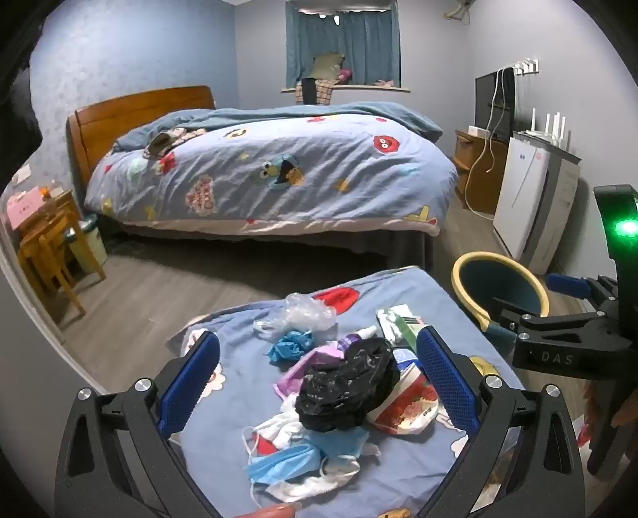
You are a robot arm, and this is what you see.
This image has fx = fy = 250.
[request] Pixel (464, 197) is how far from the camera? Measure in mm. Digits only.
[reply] 1364
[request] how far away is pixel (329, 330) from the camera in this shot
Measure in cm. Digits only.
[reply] 41.5
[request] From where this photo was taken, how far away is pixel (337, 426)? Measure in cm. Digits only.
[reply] 21.5
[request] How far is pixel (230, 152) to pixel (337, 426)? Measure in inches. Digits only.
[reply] 32.8
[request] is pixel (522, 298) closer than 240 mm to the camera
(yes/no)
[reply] No.
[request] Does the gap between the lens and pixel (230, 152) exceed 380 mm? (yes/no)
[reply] Yes.
